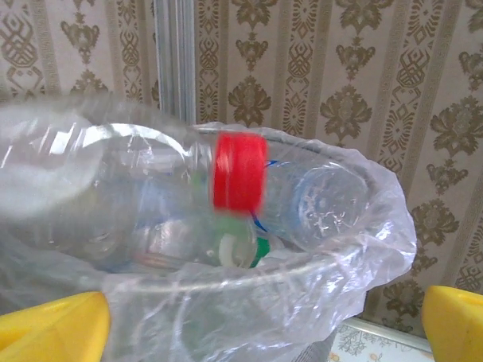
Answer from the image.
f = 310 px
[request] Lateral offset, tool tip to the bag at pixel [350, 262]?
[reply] 38 mm to the right
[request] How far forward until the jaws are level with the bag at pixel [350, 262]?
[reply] 38 mm
